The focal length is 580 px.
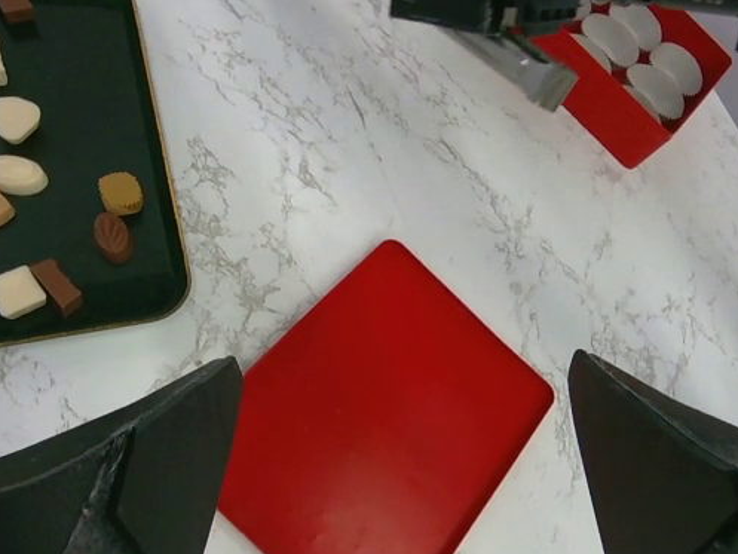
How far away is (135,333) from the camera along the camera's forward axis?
0.42m

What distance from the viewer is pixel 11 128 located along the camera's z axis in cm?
42.9

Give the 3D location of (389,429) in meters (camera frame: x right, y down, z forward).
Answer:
(0.016, 0.117, 0.440)

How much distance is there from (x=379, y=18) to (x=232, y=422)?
0.56 meters

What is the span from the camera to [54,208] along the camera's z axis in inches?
17.13

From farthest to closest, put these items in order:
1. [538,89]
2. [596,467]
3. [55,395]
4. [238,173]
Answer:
[238,173], [55,395], [538,89], [596,467]

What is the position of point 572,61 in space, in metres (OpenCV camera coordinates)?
(0.213, -0.225, 0.601)

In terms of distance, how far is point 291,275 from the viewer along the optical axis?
47.0 centimetres

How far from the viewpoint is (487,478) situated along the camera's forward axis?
0.45 m

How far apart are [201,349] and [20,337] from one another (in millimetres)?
112

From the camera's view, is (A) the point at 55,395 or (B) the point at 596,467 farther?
(A) the point at 55,395

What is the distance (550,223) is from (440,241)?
0.13 meters

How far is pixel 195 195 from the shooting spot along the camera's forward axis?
18.62 inches

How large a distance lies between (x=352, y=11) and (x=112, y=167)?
29.5 cm

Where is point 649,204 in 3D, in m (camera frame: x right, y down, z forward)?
(0.310, -0.081, 0.625)

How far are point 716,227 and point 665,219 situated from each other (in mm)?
74

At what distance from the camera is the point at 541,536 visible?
0.44 metres

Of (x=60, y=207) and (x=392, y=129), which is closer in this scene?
(x=60, y=207)

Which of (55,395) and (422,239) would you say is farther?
(422,239)

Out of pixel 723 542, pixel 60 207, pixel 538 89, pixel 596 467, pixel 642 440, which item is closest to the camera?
pixel 723 542

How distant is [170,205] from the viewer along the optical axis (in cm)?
44.5

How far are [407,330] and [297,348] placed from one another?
0.301 feet

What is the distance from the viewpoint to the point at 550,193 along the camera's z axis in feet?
1.92
